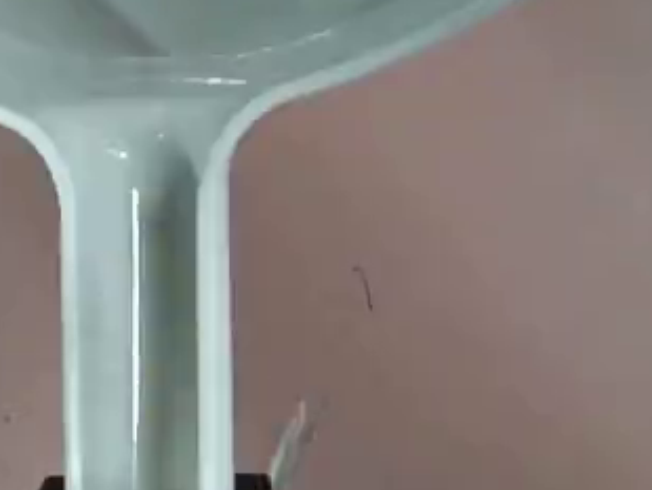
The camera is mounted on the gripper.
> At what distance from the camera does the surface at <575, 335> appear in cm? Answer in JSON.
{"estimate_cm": 37}
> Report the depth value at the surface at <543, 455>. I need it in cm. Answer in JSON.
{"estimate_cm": 37}
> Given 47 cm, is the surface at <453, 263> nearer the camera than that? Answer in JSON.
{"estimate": true}
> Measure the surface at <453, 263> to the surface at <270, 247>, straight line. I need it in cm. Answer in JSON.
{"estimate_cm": 8}
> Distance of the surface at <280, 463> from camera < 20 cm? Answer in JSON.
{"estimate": false}
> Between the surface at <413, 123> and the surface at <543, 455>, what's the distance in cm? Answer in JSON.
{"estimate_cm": 16}
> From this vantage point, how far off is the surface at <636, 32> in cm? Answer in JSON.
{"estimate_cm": 36}
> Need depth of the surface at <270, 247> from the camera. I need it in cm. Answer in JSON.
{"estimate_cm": 38}
